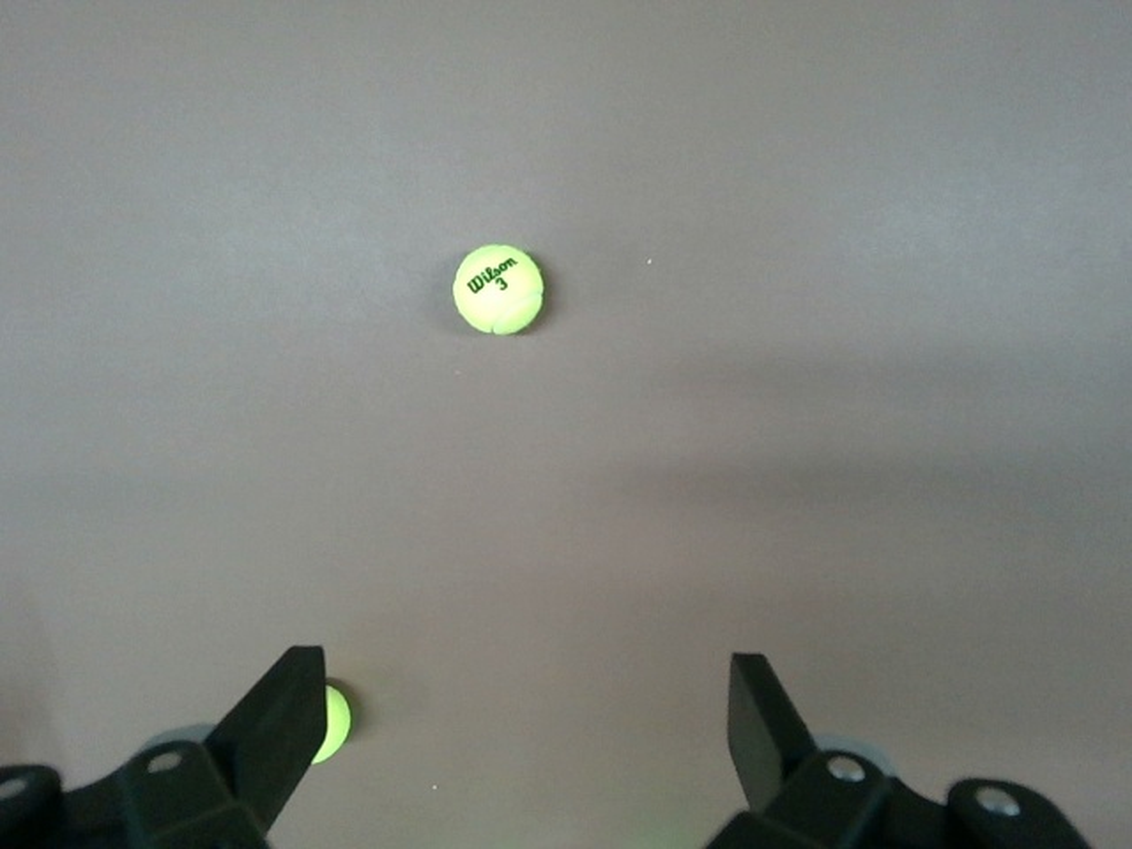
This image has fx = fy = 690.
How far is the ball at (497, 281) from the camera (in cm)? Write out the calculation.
True span ≈ 6.6 cm
Opposite edges: (497, 244), (497, 333)
Apparent span = 333 - 244 = 89 px
Distance = focal length · true span / apparent span = 690 · 6.6 / 89 = 51.2 cm
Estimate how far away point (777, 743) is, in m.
0.115
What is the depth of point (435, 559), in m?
0.617
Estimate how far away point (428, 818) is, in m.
0.670
